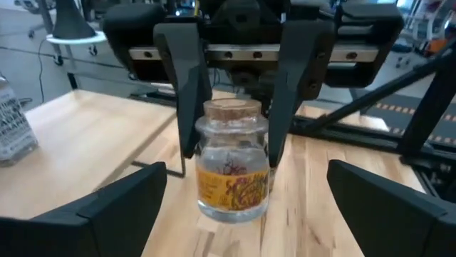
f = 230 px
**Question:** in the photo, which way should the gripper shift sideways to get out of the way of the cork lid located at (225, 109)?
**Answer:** right

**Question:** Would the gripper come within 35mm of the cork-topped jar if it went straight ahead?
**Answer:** yes

